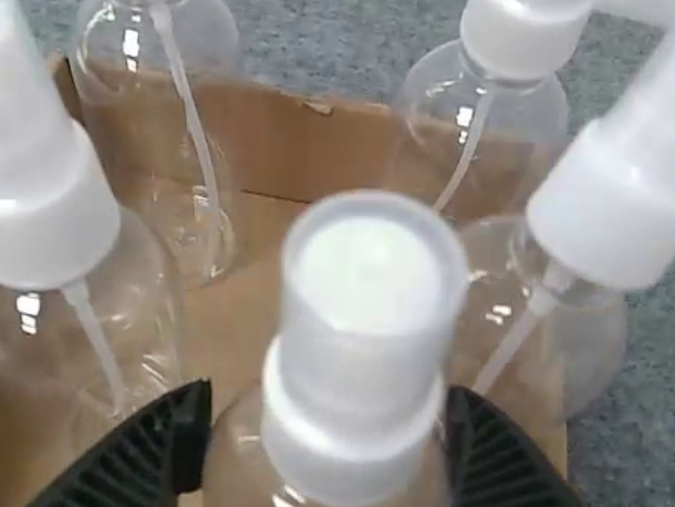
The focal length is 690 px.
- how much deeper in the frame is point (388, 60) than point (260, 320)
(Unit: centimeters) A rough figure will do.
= 9
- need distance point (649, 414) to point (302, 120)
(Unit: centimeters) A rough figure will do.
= 17
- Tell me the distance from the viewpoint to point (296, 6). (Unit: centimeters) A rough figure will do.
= 38
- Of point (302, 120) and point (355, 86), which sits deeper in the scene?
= point (355, 86)
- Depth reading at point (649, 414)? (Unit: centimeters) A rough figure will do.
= 26
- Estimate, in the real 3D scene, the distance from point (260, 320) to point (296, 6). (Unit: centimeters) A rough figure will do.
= 20
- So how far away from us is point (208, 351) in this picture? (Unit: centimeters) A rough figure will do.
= 26
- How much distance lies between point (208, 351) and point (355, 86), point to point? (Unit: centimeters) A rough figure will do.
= 16
